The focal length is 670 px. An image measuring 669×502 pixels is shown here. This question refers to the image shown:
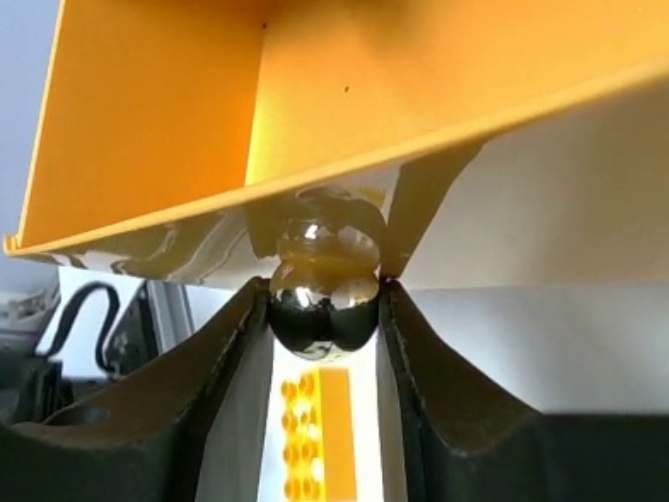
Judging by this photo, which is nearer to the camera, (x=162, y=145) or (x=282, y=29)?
(x=162, y=145)

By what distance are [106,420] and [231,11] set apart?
0.678 ft

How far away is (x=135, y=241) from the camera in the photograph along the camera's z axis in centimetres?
15.8

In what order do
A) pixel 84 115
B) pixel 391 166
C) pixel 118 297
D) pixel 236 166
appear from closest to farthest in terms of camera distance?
pixel 391 166
pixel 84 115
pixel 236 166
pixel 118 297

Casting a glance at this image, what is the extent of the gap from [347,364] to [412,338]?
0.790ft

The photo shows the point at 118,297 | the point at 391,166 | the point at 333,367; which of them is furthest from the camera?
the point at 118,297

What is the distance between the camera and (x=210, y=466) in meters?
0.08

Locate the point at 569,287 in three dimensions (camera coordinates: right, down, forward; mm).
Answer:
(87, 13, 245)

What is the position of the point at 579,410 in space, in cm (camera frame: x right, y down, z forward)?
(8.7, 5.6, 23.5)

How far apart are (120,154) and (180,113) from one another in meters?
0.03

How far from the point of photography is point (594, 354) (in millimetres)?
233

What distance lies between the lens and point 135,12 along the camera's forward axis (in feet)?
0.74

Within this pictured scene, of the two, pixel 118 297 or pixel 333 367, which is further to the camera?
pixel 118 297

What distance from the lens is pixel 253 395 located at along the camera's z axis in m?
0.11

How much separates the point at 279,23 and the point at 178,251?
0.13m

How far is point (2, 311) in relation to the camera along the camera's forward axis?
773 millimetres

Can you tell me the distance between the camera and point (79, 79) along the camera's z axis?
0.21 m

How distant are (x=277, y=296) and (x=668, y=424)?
0.340 feet

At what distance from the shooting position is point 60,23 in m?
0.21

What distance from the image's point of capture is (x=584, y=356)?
0.775 ft

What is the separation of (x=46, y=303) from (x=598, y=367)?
2.333 ft

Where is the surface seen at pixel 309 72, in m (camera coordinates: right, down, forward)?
(-0.009, -0.064, 0.236)

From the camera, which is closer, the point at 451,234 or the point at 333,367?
the point at 451,234
